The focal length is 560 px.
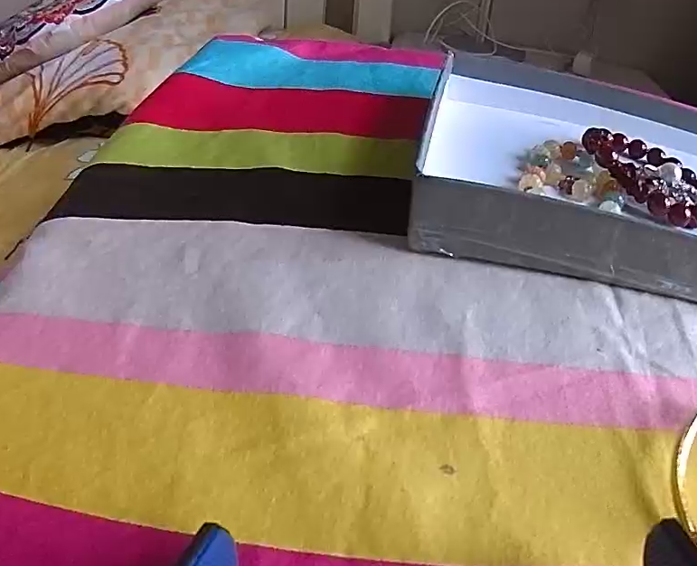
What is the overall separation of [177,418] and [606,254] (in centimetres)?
15.6

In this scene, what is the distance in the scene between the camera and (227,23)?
0.845m

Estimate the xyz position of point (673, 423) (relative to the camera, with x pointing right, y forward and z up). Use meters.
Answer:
(0.101, 0.148, -0.041)

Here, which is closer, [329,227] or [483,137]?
[329,227]

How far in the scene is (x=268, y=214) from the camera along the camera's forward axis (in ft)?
0.750

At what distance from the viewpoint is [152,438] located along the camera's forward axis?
14.6 centimetres

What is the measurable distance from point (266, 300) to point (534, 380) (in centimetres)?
9.2

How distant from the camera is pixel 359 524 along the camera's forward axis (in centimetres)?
12.6

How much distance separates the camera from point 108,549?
0.394 ft

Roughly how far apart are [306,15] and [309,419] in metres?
1.023

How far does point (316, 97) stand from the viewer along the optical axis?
33.3 cm

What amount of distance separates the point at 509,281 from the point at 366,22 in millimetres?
933

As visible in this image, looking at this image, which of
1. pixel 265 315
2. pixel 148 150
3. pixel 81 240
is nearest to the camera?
pixel 265 315

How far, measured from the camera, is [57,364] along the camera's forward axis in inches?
6.57

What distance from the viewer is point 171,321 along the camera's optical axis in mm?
181

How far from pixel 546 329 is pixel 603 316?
0.026 metres

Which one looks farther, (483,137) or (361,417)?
(483,137)

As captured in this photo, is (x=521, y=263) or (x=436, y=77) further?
(x=436, y=77)

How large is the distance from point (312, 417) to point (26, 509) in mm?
88

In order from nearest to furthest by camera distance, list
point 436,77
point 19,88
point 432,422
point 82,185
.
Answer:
point 432,422 → point 82,185 → point 436,77 → point 19,88

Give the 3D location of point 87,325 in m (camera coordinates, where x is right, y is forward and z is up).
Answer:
(-0.092, 0.180, -0.011)

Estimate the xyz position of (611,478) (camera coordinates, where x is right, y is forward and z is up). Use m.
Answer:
(0.072, 0.134, -0.053)

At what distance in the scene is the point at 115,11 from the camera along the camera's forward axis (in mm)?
729
